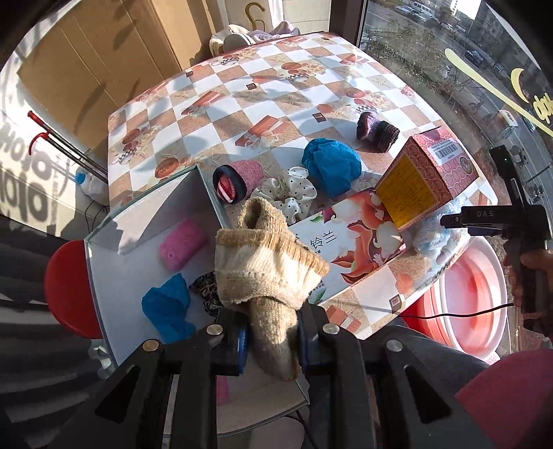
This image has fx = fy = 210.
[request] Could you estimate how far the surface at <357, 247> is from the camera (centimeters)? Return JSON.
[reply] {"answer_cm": 22.3}
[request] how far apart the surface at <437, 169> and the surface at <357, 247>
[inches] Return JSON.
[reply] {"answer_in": 4.9}
